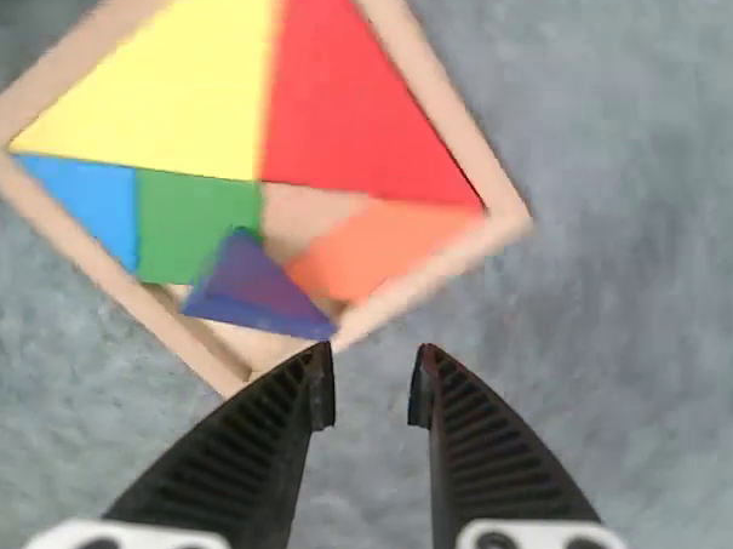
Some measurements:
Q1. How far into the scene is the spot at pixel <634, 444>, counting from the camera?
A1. Somewhere near 23.6 cm.

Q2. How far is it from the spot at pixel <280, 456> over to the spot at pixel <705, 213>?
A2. About 17.2 cm, straight-line.

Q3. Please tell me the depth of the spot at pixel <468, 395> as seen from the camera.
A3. Its depth is about 10.9 cm.

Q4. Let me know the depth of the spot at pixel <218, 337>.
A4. The spot at pixel <218, 337> sits about 19.6 cm away.

